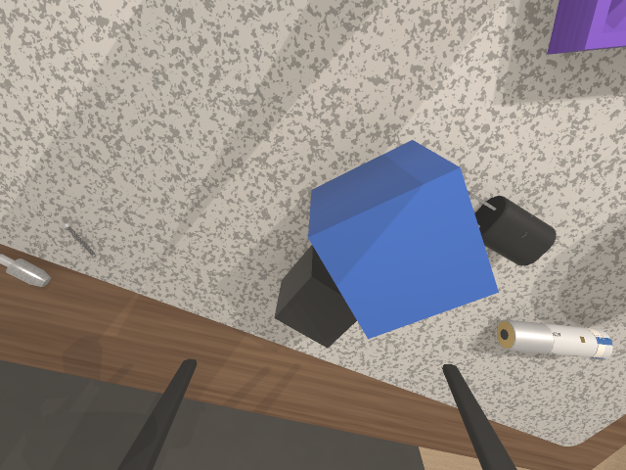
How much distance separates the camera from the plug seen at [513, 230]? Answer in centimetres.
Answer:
Its depth is about 16.8 centimetres.
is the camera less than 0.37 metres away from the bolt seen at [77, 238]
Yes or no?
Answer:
yes
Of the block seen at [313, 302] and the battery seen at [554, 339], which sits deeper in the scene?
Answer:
The battery is more distant.
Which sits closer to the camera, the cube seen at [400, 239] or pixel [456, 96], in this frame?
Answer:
That would be the cube seen at [400, 239].
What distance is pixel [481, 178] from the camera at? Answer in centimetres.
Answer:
Its depth is about 17.7 centimetres.
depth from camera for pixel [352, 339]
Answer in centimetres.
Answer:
Close to 23.6 centimetres.
